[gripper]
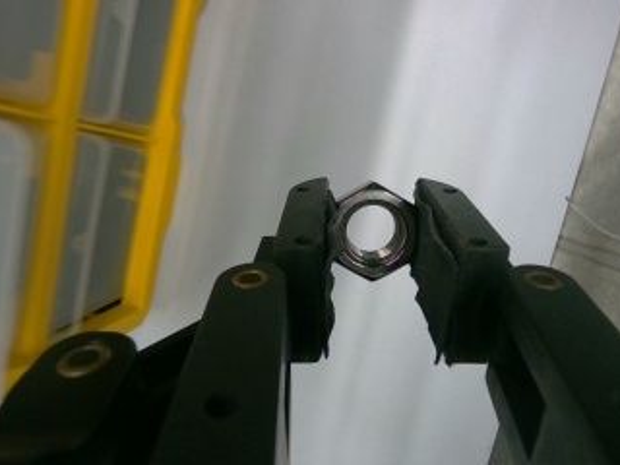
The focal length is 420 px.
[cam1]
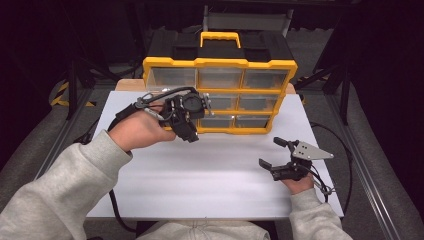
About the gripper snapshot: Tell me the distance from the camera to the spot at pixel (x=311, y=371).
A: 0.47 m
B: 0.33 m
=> B
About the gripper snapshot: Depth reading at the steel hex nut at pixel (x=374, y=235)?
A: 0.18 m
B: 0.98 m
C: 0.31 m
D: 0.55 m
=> C
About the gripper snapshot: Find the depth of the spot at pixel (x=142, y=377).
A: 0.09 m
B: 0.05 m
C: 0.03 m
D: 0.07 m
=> D
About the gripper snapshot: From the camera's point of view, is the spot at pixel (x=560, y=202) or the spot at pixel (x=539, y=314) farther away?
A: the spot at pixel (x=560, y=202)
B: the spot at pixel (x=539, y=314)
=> A
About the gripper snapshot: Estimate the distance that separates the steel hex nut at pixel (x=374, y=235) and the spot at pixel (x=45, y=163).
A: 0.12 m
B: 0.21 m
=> B
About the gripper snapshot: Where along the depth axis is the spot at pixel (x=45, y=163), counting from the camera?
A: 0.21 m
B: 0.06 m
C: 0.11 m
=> A
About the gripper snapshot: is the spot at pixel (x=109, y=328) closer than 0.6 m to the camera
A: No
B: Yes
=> B
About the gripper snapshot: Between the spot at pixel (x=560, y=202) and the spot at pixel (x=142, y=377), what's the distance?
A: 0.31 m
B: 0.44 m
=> A
